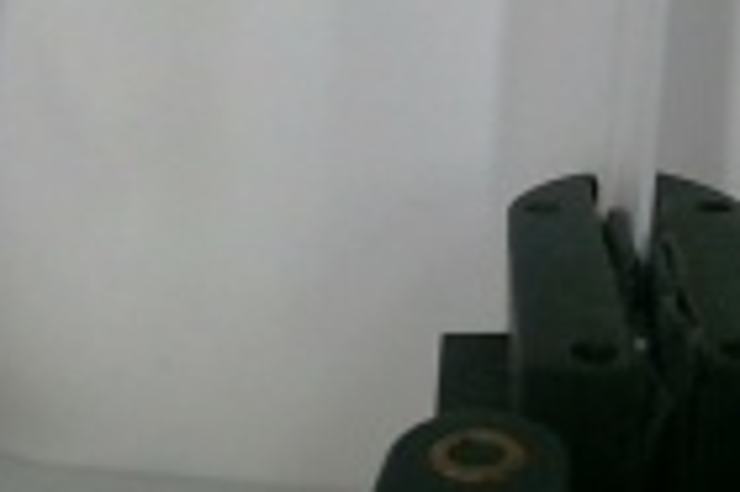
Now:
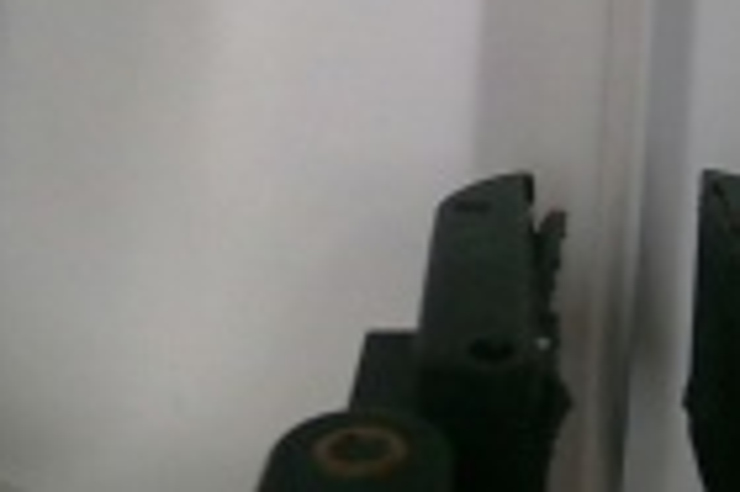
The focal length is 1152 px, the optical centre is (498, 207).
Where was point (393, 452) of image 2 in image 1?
on the gripper
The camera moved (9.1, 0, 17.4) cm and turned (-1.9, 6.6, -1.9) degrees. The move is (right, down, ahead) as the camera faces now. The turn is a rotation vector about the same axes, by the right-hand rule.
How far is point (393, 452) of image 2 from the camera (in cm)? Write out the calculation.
In image 1: it moves with the camera, so can't triangulate
Depth by eye ≈ 6.9 cm
